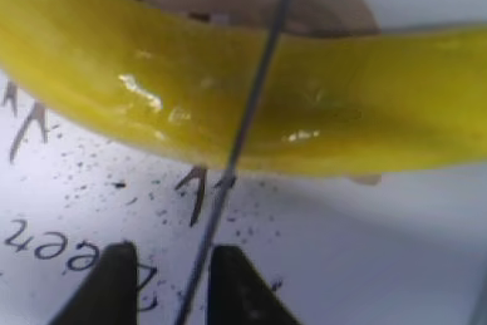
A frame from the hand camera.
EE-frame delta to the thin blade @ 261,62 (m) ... right 0.019, up 0.039, forward 0.033
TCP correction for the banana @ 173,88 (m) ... left 0.000, up 0.034
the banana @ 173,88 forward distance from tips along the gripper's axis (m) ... 0.029
